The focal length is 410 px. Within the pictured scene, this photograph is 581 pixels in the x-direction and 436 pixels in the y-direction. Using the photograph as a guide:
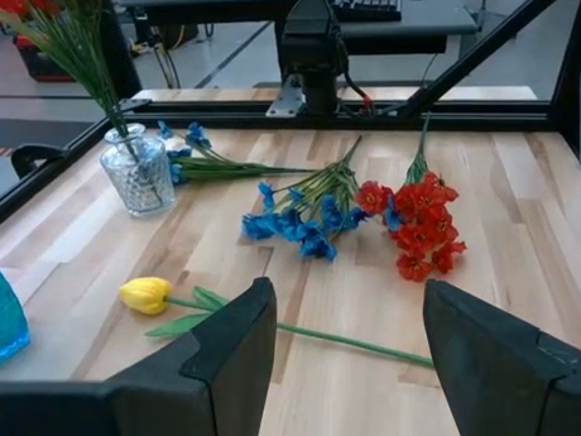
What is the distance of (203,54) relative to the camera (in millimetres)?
3827

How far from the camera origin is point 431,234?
36.9cm

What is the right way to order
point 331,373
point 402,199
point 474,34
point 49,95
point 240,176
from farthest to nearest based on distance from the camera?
point 49,95
point 474,34
point 240,176
point 402,199
point 331,373

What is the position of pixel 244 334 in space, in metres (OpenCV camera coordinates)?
(-0.008, 0.021, 0.074)

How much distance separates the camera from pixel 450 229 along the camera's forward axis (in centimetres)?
37.1

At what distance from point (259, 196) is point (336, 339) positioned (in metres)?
0.240

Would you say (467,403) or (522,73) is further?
(522,73)

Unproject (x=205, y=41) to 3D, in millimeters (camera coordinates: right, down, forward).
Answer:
(-849, -1773, 4172)

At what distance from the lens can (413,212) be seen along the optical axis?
0.375 m

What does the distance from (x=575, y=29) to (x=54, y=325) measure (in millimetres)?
695

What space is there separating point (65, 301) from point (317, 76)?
44.7cm

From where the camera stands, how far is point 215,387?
0.060m

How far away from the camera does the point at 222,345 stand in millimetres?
69

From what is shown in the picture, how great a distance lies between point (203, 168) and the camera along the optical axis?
55.6 cm

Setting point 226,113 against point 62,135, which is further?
point 62,135

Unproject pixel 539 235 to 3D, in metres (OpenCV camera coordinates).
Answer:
(0.264, 0.019, 0.415)

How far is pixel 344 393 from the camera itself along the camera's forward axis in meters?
0.300

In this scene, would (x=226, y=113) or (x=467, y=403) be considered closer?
(x=467, y=403)

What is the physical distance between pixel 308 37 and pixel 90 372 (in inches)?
18.79

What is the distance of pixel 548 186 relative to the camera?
483mm

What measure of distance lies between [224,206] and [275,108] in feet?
0.808

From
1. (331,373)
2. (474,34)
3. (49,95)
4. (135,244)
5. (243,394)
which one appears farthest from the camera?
(49,95)

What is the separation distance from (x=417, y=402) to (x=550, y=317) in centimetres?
14.5
